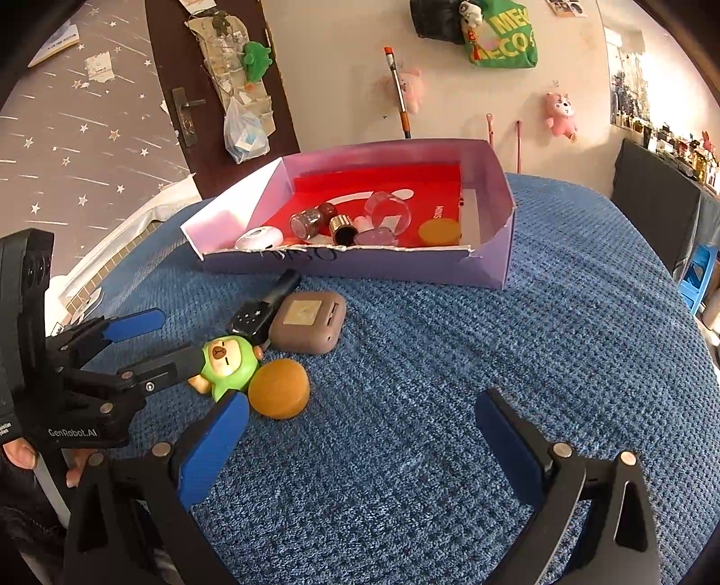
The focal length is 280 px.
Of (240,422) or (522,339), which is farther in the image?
(522,339)

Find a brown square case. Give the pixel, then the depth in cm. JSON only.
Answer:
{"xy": [310, 322], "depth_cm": 17.5}

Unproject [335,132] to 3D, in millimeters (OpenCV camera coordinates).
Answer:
(-139, -985, 1272)

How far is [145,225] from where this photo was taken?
23.62 inches

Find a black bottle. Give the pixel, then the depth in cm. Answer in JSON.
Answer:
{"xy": [252, 318], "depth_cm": 18.9}

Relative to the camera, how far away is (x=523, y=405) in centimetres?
12.4

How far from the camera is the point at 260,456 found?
0.13 m

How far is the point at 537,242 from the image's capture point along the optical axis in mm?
220

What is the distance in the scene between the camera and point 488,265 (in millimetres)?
173

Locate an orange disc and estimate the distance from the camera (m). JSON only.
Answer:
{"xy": [277, 389], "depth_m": 0.144}

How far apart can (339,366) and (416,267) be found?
0.09m

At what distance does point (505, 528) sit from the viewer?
0.08 metres

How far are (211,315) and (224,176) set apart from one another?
0.98 metres

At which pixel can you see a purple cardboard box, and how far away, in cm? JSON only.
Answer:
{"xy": [495, 265], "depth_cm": 17.2}

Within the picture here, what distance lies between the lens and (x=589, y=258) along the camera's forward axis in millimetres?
192

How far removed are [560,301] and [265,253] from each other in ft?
0.78

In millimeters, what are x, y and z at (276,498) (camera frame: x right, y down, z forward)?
(-43, 96, 115)

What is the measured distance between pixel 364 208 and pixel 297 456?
0.28m

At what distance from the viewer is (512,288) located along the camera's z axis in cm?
18.6

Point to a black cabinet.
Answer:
(651, 212)

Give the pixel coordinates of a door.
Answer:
(192, 90)

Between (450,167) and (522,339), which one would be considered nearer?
(522,339)

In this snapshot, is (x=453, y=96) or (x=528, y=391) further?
(x=453, y=96)
